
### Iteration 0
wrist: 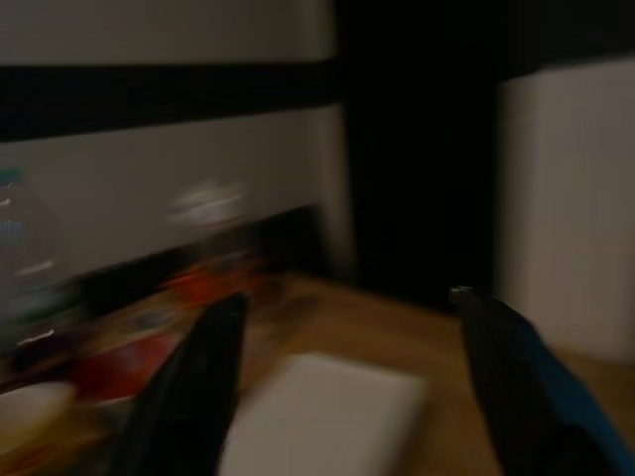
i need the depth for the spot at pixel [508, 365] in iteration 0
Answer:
About 7.8 centimeters
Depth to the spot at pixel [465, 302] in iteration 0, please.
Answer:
About 10.0 centimeters

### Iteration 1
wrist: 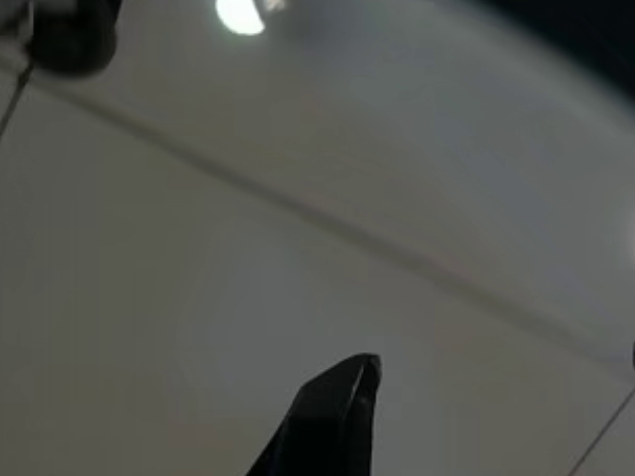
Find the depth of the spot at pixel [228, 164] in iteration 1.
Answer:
About 61.6 centimeters
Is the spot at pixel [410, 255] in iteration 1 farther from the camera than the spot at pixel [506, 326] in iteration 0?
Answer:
Yes
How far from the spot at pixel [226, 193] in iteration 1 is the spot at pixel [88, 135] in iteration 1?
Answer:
About 10.1 centimeters
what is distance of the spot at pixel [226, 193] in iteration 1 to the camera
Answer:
About 62.4 centimeters
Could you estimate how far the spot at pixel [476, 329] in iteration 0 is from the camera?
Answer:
About 9.0 centimeters
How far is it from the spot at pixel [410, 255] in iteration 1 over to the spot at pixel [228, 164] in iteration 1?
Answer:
About 15.3 centimeters
